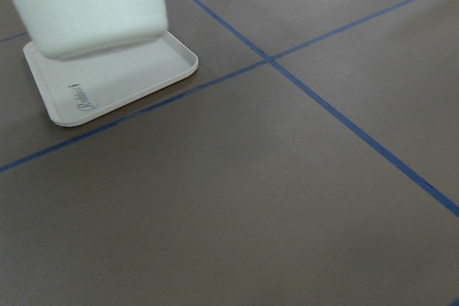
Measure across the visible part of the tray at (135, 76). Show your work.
Real span: about 24.1 cm
Edge pixels: (36, 85), (192, 74)
Apparent span = sqrt((192 - 36)^2 + (85 - 74)^2) = 156 px
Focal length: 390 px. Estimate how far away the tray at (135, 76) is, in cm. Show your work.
Depth = focal length * real span / apparent span = 390 * 24.1 / 156 = 60.2 cm
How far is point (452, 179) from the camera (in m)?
0.39
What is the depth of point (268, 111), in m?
0.50
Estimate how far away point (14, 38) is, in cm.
76.0
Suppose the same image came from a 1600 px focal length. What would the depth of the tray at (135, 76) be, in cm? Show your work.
Depth = focal length * real span / apparent span = 1600 * 24.1 / 156 = 247.2 cm
